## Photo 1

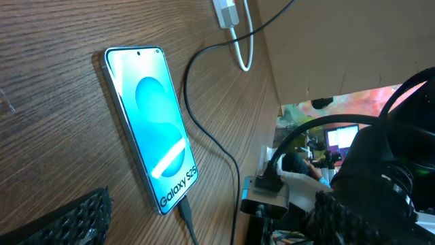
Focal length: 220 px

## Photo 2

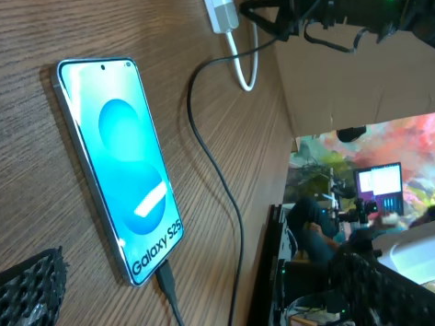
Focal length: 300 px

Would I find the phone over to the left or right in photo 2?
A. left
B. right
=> A
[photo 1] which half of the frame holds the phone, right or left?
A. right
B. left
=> B
